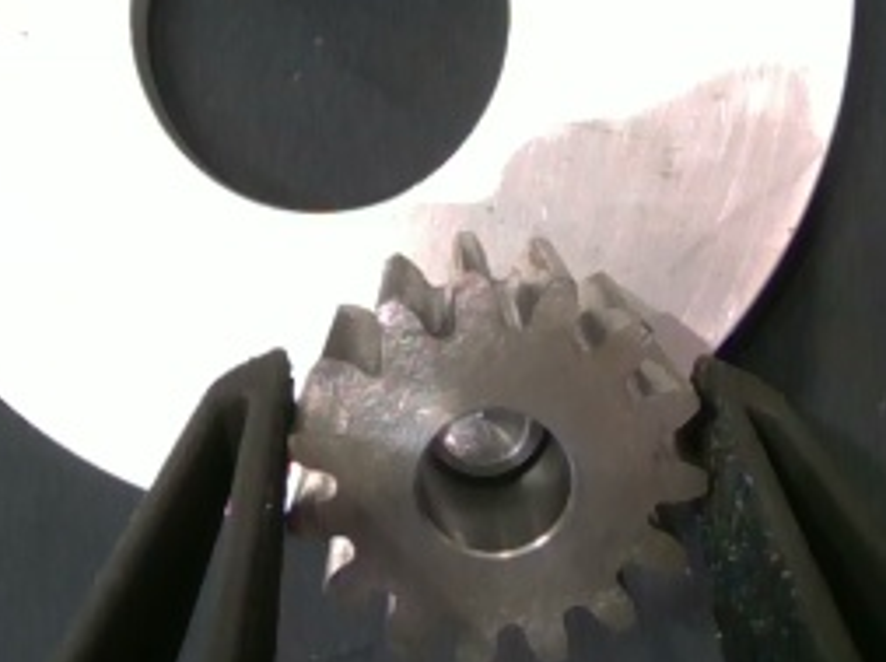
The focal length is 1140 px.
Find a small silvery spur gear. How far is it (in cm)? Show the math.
Pixel: (499, 401)
Opposite edges: (499, 278), (499, 639)
Span in pixels = 639 - 278 = 361 px
Real span: about 3.6 cm
Distance = focal length * real span / span in pixels = 1140 * 3.6 / 361 = 11.4 cm
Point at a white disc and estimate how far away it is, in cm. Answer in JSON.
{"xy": [99, 274], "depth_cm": 15.8}
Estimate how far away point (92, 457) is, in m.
0.163
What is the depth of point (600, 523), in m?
0.112
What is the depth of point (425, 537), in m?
0.112
